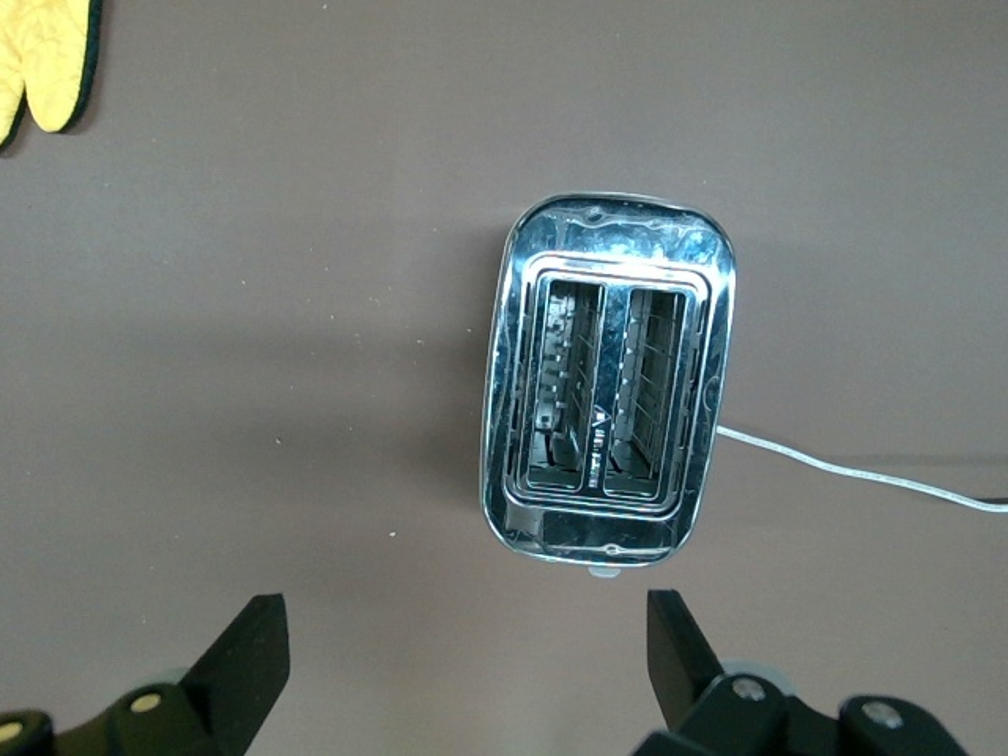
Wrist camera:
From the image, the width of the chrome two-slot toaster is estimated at 6.1 inches.
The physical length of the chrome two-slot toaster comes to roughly 9.8 inches.
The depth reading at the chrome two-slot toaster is 15.8 inches.
